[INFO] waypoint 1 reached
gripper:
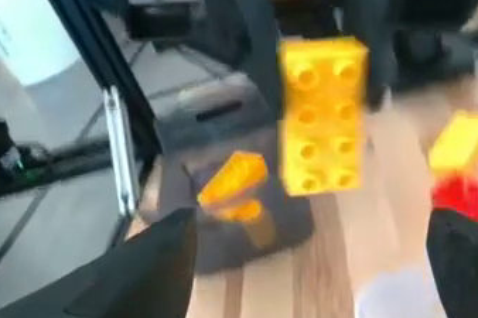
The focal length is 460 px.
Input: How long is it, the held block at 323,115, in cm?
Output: 6.2
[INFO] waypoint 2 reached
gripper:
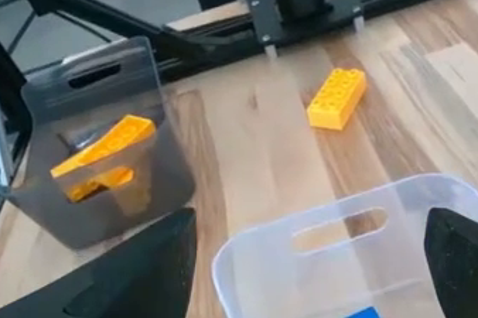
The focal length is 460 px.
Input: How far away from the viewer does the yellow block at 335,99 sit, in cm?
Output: 40.8
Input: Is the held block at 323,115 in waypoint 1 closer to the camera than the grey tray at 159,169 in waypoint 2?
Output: Yes.
